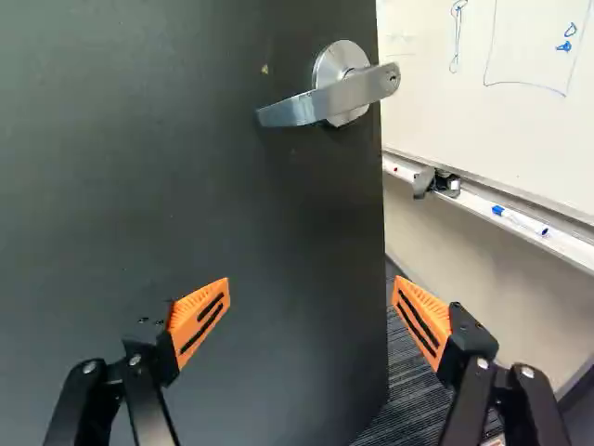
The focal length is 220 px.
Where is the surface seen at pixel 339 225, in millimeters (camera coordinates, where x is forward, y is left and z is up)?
(345, -54, 12)

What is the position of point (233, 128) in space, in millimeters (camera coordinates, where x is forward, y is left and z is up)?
(214, 70, 102)

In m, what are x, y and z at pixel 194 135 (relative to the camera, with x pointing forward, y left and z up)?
(0.198, 0.099, 0.088)

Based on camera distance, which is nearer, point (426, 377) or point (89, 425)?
point (89, 425)

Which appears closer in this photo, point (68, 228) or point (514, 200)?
point (68, 228)

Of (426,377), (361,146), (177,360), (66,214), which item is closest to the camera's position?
(177,360)

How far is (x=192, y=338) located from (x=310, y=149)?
0.23 metres

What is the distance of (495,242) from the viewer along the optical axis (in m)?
0.72

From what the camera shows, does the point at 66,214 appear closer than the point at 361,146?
Yes

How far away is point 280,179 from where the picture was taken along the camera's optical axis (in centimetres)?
26.2

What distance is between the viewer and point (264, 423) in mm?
408

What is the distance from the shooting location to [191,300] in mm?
143

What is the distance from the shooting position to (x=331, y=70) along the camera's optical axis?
23.4cm

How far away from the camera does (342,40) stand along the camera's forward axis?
0.753 feet

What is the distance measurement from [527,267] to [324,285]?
0.69 meters

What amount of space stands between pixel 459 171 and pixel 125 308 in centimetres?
80.0

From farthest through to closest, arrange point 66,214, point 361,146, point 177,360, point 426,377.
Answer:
1. point 426,377
2. point 361,146
3. point 66,214
4. point 177,360

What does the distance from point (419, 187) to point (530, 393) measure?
0.68 metres

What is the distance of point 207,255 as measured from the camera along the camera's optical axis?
24.2cm

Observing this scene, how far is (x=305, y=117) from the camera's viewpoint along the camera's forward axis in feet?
0.62

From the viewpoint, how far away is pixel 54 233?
0.17m

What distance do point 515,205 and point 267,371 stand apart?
2.168ft

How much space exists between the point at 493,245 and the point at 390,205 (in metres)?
0.68
